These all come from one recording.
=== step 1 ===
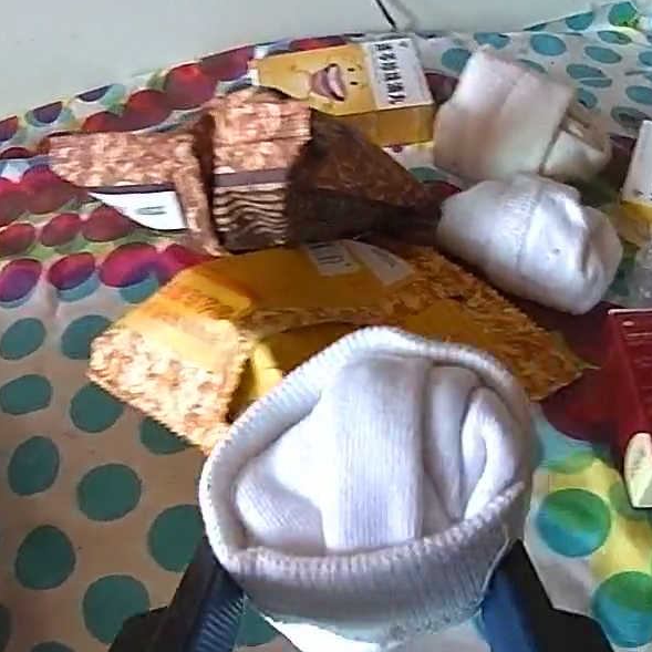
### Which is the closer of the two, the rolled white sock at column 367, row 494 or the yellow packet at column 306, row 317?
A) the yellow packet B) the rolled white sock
B

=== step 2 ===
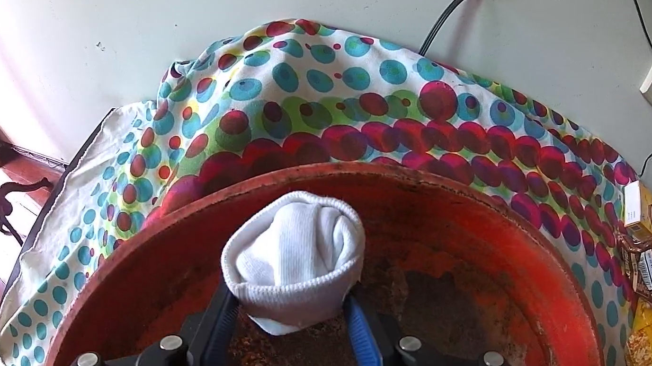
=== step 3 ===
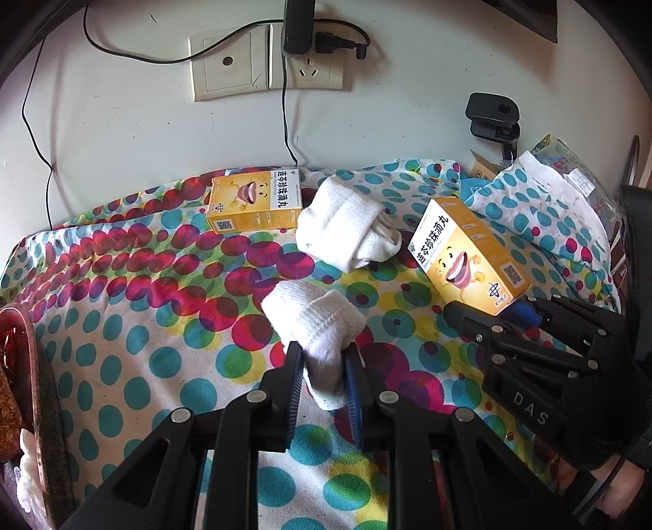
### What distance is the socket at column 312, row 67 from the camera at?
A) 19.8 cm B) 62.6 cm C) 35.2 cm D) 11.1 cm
A

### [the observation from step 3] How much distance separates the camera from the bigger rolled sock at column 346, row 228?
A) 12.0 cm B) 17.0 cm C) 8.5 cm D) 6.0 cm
B

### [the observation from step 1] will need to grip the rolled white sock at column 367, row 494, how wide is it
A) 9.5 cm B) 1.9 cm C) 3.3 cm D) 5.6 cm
D

